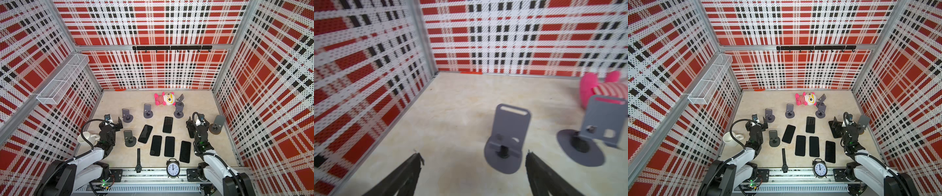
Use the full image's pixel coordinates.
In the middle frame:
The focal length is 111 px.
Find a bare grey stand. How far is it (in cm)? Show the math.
Position in the image: (506, 139)
Endpoints: (491, 135), (523, 143)
Apparent span = sqrt((523 - 491)**2 + (143 - 135)**2) = 33 px
True span ~ 5.6 cm
Depth = focal length * true span / apparent span = 111 * 5.6 / 33 = 18.8 cm
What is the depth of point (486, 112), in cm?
34.3
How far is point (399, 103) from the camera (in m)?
0.42
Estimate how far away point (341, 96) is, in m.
0.26
